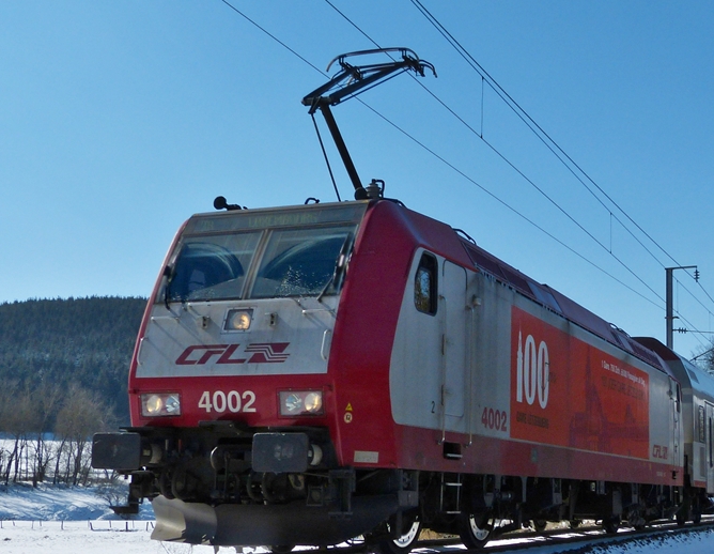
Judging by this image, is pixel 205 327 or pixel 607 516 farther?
pixel 607 516

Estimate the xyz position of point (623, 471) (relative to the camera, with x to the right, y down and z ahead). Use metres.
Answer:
(4.93, 3.59, 18.18)

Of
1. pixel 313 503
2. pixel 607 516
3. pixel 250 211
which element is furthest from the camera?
pixel 607 516

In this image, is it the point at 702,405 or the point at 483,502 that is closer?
the point at 483,502

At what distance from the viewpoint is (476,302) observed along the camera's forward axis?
11.7 m

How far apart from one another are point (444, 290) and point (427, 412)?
139 centimetres

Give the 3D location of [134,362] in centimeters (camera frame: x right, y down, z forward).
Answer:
(-234, 90, 1057)

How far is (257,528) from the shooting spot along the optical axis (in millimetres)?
9882

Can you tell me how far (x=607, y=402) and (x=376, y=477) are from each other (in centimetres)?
826

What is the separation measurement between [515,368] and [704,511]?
1597 cm

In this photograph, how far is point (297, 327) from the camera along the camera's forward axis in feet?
32.4

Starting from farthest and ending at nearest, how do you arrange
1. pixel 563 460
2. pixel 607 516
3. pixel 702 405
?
pixel 702 405, pixel 607 516, pixel 563 460

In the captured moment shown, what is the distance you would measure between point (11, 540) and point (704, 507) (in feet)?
56.4

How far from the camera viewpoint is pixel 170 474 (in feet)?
33.3

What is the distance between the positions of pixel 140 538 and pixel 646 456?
1027 centimetres

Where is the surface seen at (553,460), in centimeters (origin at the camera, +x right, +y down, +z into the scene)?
(284, 265, 1427)

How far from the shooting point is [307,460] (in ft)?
29.7

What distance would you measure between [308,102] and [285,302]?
10.8ft

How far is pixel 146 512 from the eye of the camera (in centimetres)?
4715

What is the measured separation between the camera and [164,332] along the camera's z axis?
1058 cm

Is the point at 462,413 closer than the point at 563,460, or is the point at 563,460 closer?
the point at 462,413

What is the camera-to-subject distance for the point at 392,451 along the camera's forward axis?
968 cm

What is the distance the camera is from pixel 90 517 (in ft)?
171
